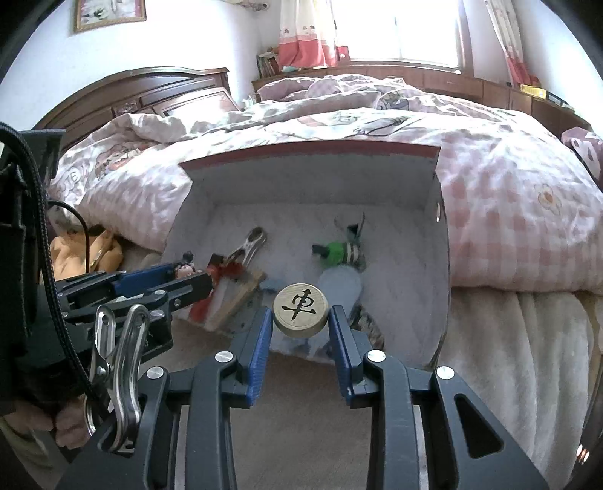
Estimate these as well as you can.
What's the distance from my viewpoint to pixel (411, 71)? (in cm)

141.4 centimetres

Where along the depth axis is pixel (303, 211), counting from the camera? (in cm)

26.4 centimetres

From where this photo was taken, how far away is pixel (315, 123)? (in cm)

36.9 centimetres

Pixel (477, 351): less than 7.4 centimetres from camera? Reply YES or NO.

NO

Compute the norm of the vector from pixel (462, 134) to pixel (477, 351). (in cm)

28.8 centimetres

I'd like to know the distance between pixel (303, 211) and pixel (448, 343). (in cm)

20.9 centimetres

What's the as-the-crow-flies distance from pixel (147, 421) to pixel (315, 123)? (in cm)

43.7 centimetres

